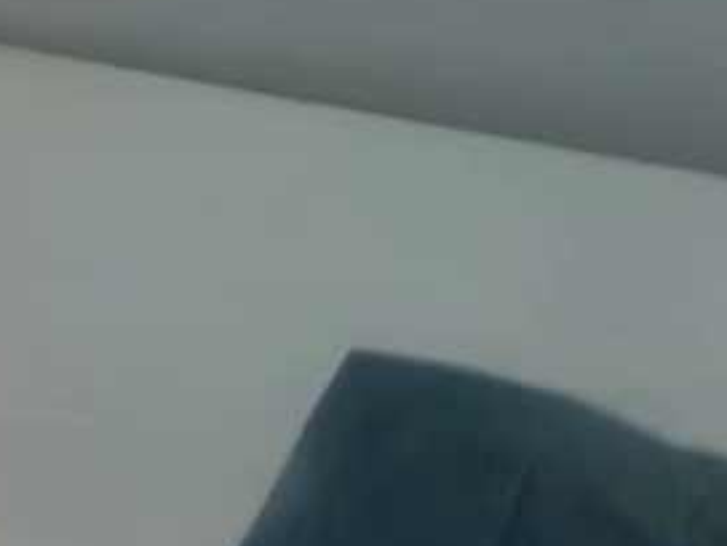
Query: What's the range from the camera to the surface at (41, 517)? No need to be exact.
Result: 80 cm
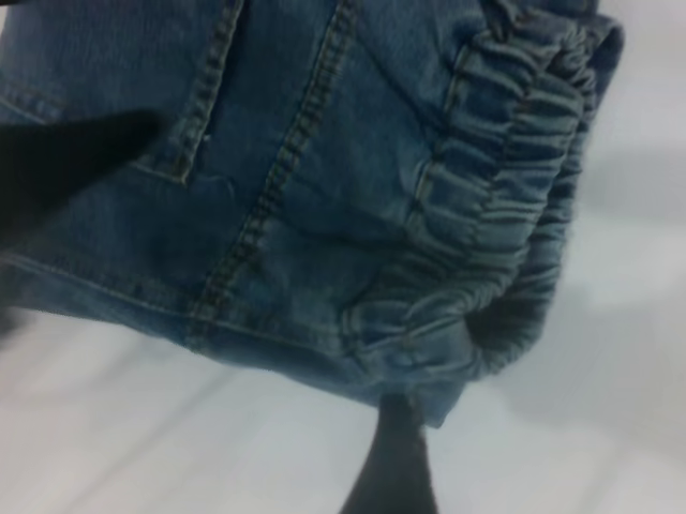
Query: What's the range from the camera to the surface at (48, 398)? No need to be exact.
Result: 35 cm
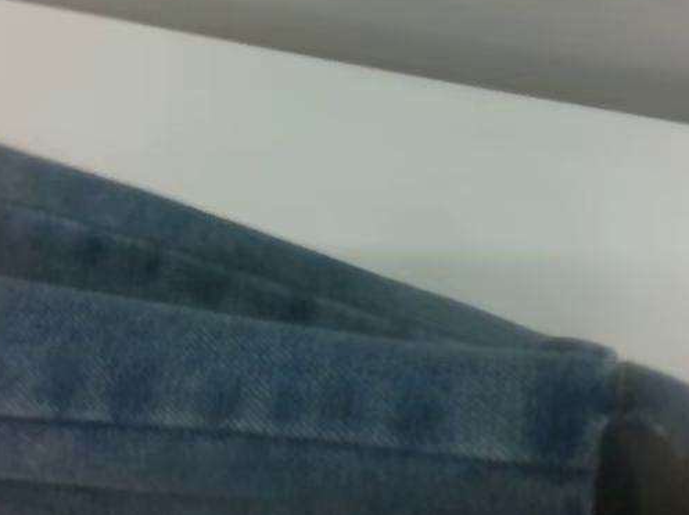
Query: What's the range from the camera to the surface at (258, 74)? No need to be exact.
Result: 32 cm
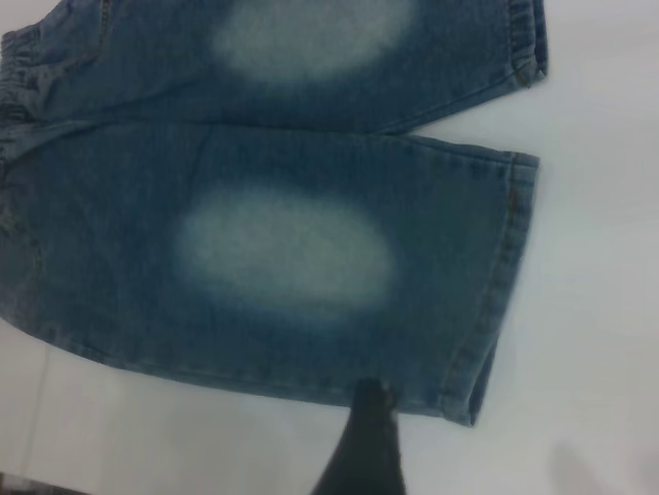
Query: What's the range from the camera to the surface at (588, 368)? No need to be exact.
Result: 39 cm
